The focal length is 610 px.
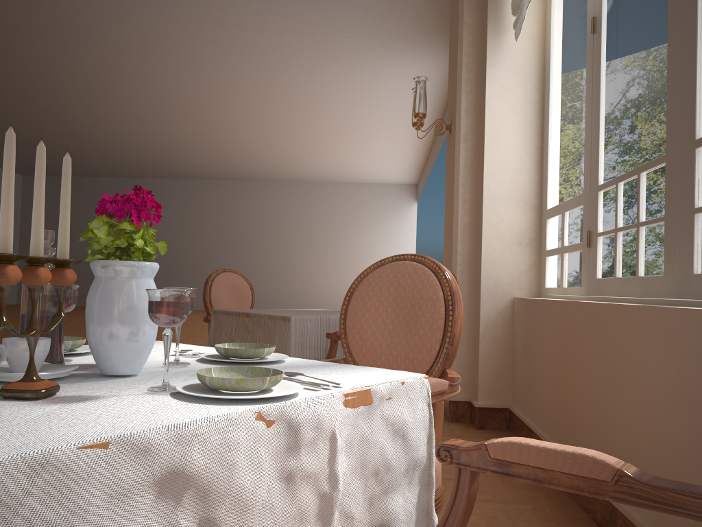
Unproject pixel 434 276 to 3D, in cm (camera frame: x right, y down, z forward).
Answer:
(23, 2, 167)

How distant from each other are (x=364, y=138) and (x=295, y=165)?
11.7 feet

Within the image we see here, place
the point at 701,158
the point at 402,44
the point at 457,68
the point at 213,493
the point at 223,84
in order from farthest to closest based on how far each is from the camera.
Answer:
the point at 223,84, the point at 402,44, the point at 457,68, the point at 701,158, the point at 213,493

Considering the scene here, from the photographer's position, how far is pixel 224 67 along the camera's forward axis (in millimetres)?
8941

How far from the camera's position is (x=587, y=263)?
282cm

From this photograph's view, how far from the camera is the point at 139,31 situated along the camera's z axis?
776 cm

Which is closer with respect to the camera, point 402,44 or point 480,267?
point 480,267

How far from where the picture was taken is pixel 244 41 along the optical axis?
26.1ft

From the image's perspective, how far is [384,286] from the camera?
1744 mm

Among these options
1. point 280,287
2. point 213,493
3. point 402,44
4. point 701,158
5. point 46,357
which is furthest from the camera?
point 280,287

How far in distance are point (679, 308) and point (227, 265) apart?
57.4 ft

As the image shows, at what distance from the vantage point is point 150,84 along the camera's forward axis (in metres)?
9.82

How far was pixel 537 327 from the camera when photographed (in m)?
3.09

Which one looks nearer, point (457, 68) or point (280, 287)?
point (457, 68)

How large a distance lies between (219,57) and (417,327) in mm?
7849

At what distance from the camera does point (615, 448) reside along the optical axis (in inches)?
80.6

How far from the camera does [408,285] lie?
1.70 metres

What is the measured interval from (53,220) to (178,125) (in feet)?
28.6

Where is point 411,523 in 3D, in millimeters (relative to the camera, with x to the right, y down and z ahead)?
(102, 425, 1022)

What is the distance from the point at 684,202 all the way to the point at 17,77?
10438 mm

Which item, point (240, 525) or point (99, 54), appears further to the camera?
point (99, 54)

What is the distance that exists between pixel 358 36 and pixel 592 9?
17.2 feet

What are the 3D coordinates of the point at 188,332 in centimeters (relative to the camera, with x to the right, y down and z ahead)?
(-271, 102, 1011)
